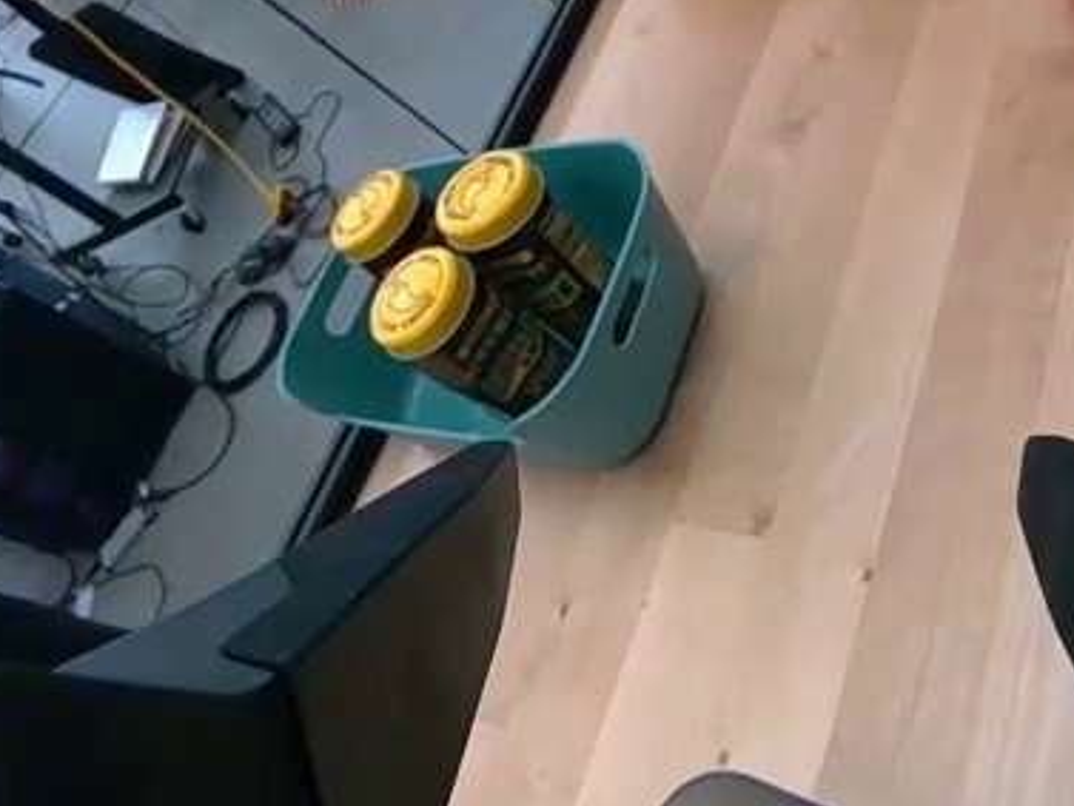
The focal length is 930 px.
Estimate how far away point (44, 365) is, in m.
2.144
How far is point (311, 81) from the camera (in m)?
3.020
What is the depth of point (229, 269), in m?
2.646
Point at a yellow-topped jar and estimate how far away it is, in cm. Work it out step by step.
Pixel: (502, 220)
Endpoints: (494, 282), (563, 214)
Span in pixels = √((563 - 494)² + (282 - 214)²) = 97 px
True span ≈ 4.3 cm
Depth = focal length × true span / span in pixels = 930 × 4.3 / 97 = 41.2 cm
